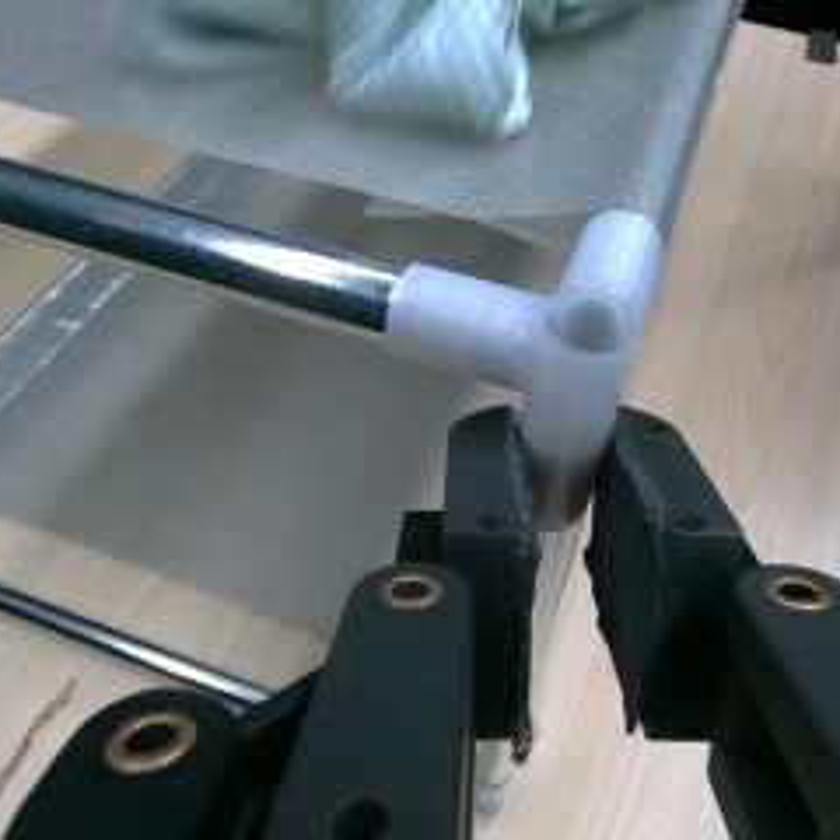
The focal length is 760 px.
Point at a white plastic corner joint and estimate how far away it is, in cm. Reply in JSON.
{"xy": [544, 344], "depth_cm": 9.0}
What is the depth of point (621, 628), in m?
0.086
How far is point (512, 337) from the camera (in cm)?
9.2
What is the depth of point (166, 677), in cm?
25.9
